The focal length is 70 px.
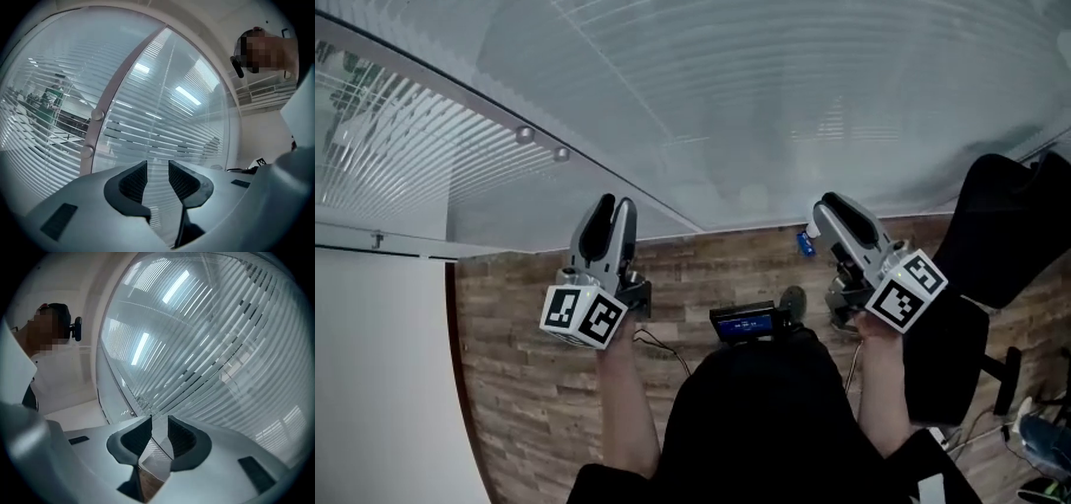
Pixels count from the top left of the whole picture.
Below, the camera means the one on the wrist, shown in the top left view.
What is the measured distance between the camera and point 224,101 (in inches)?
25.08

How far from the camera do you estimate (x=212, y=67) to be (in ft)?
2.000

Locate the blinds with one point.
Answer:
(162, 122)

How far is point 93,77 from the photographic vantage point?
0.146 metres
